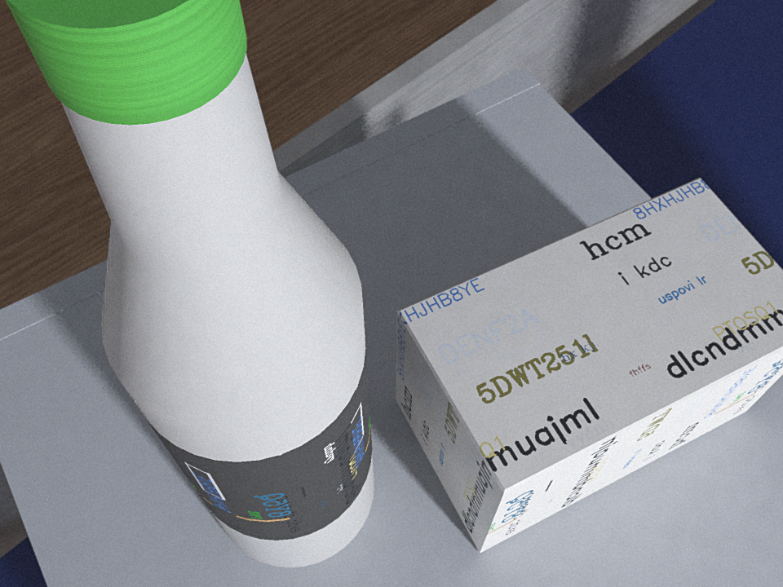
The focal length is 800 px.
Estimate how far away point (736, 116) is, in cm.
92.8
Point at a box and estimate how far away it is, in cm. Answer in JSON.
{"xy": [589, 358], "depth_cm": 25.0}
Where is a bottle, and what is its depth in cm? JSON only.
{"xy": [216, 271], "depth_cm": 14.5}
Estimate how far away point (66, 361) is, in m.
0.331
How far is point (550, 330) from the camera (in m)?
0.255
